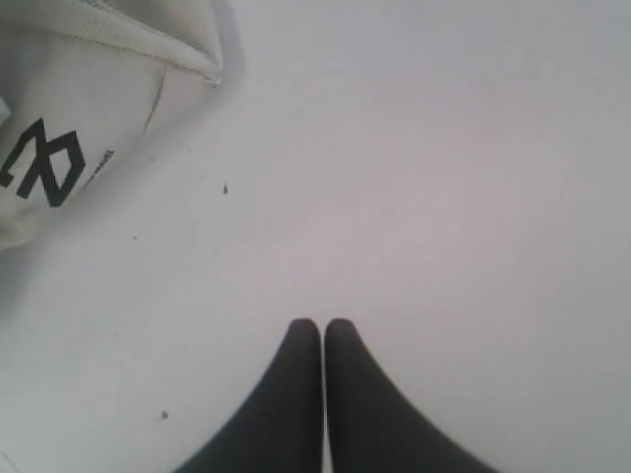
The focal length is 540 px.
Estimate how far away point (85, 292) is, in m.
0.290
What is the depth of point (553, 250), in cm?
29.1
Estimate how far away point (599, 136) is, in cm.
28.7
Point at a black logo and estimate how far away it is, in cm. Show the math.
Position in the image: (40, 160)
Opposite edges: (24, 198), (63, 134)
Size in the image = √((63 − 24)² + (198 − 134)²) = 75 px
Real size ≈ 3.3 cm
Depth = focal length × real size ÷ size in the image = 540 × 3.3 ÷ 75 = 23.8 cm
